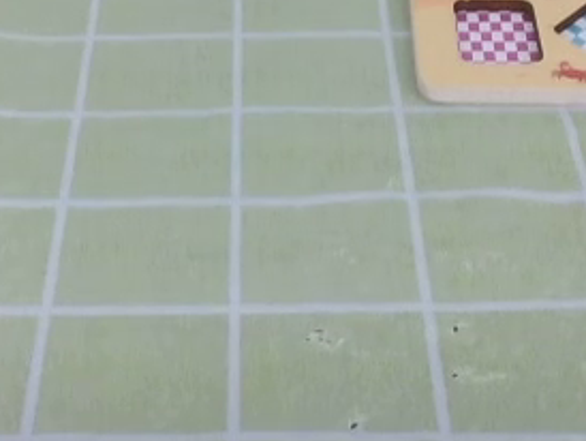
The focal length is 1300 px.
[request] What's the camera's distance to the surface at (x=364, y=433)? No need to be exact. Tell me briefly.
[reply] The depth is 29 cm.
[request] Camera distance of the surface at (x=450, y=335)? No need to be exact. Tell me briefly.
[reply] The camera is 32 cm from the surface at (x=450, y=335).
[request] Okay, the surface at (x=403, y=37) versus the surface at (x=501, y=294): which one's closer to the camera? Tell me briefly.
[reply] The surface at (x=501, y=294), it seems.
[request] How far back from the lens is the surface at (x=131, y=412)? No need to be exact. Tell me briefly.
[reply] Maybe 30 cm.
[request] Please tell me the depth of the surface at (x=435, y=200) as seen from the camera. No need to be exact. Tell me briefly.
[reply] Roughly 35 cm from the viewpoint.
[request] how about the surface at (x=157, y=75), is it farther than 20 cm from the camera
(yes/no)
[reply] Yes
